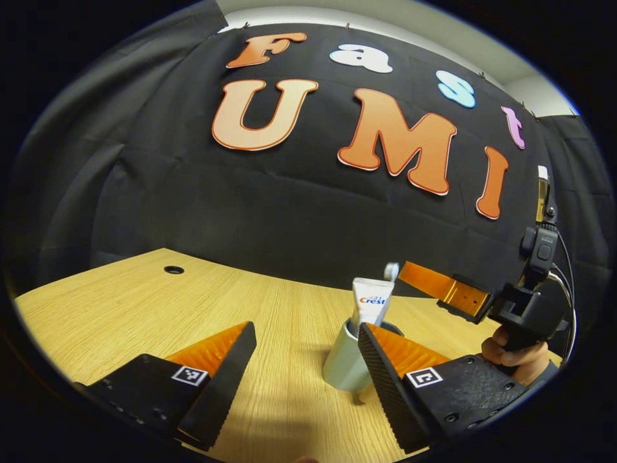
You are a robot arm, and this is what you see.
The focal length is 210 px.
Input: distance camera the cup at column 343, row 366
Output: 20.5 centimeters.
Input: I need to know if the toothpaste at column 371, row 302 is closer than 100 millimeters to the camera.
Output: No.
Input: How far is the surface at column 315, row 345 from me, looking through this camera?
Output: 31.4 centimeters.
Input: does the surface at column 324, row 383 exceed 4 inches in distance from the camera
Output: Yes.
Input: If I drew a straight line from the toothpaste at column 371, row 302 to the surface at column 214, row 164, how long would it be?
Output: 58.7 centimeters.
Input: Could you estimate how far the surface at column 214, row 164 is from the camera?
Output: 54.8 centimeters.
